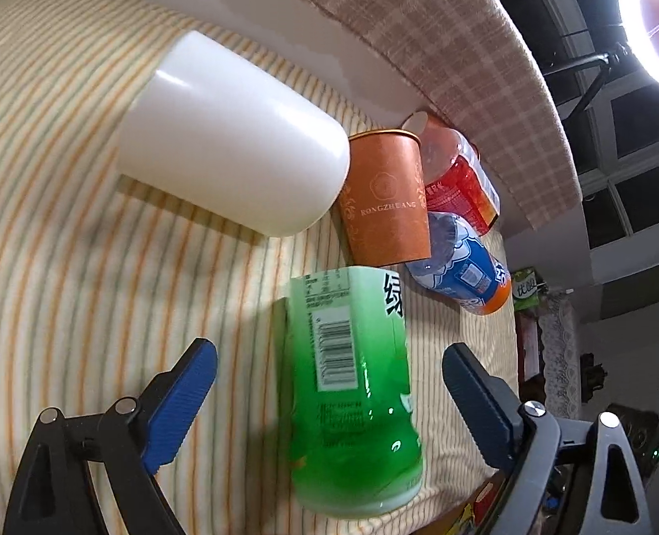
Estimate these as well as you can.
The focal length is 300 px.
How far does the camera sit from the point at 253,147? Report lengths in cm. 10.6 cm.
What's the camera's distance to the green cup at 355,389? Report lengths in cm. 12.1 cm.
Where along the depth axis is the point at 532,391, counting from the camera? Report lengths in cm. 85.8 cm.
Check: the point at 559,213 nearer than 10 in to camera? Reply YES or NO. NO.
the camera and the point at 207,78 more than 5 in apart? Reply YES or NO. NO.
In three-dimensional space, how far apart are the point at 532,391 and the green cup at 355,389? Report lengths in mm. 1117 mm.
